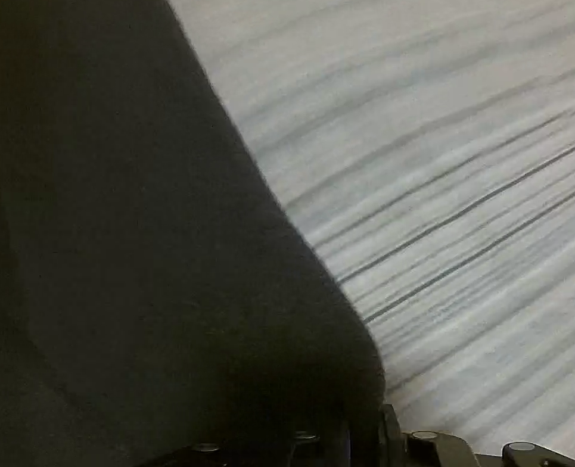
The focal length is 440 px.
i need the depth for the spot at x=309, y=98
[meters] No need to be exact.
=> 0.19
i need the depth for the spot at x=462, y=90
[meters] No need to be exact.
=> 0.19
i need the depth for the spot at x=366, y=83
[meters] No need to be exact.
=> 0.19
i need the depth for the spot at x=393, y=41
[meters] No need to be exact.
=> 0.20
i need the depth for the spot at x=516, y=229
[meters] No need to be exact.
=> 0.17
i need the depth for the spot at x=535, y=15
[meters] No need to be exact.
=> 0.21
